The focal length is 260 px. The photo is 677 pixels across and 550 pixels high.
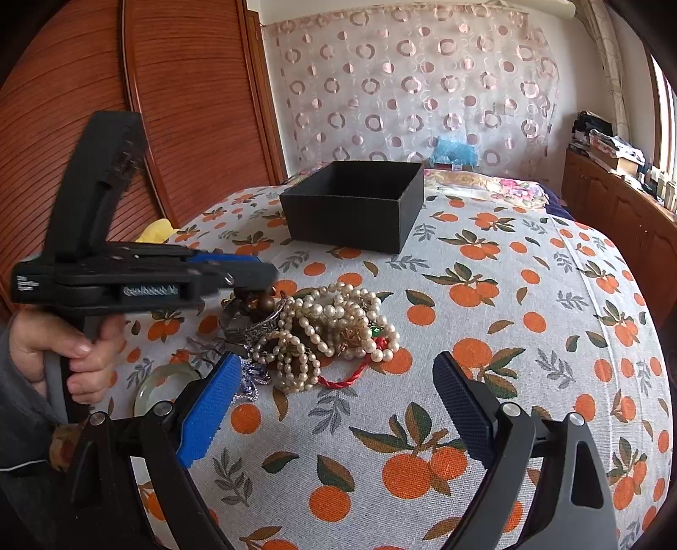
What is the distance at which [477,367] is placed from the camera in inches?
5.60

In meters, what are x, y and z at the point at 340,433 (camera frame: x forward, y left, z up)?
(0.128, -0.002, -0.081)

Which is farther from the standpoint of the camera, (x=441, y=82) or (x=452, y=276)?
(x=441, y=82)

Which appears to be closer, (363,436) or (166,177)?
(363,436)

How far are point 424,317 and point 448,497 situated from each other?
12.5 cm

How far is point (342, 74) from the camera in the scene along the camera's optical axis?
61.27 inches

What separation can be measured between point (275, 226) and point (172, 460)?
0.31 metres

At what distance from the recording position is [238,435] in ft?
0.43

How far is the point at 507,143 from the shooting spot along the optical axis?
1.44 meters

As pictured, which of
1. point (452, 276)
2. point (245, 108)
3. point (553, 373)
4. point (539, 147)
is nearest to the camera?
point (553, 373)

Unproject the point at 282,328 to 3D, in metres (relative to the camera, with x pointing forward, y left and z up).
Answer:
(0.167, 0.035, -0.028)

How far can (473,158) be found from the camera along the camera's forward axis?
1.58 metres

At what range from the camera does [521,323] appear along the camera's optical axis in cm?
15.9

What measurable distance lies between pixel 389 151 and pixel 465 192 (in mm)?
1068

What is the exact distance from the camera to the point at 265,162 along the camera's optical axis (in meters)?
1.28

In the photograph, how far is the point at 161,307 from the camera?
96mm

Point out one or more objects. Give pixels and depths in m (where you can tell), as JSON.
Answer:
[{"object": "pale green bangle", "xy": [169, 381]}, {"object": "open black box", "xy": [356, 203], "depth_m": 0.223}, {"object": "silver bangle", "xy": [250, 328]}, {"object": "wooden wardrobe", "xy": [169, 106], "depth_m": 0.656}, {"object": "red cord", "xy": [342, 383]}]

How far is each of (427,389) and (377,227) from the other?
147 mm
